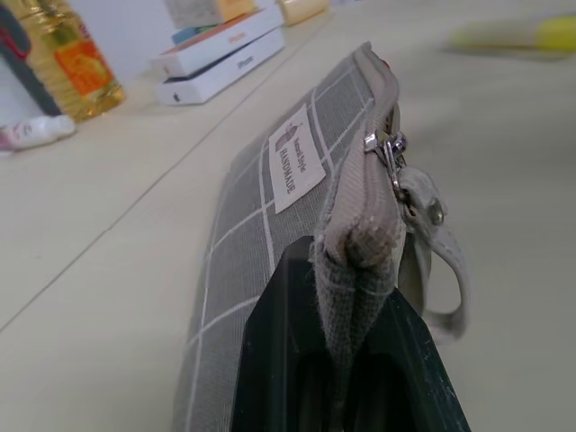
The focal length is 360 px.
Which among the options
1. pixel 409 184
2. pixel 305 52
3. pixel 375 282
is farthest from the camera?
pixel 305 52

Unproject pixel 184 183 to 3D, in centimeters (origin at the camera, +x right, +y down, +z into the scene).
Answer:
(-7.8, -2.7, 27.5)

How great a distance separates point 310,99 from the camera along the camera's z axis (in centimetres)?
17.3

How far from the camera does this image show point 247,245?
0.145m

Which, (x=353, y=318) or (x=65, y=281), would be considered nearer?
(x=353, y=318)

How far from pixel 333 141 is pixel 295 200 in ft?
0.086

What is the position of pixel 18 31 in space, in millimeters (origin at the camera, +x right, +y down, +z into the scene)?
(-355, -248, 472)

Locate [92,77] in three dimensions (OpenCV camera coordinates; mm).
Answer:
(-281, -203, 515)

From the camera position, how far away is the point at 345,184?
0.072 meters

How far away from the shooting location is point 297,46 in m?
0.501

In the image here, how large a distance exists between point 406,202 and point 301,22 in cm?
65.1

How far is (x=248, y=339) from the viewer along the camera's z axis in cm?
6.3

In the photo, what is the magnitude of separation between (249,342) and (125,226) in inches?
8.60

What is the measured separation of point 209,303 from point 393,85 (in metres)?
0.111

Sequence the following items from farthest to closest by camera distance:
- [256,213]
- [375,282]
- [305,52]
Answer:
[305,52]
[256,213]
[375,282]

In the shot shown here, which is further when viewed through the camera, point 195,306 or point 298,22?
point 298,22

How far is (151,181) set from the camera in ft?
0.977

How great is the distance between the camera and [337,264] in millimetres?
59

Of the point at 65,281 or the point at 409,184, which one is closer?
the point at 409,184

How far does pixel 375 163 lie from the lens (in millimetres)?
80

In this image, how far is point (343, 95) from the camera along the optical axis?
0.502ft

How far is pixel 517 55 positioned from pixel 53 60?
549 millimetres

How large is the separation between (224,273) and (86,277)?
0.121 m
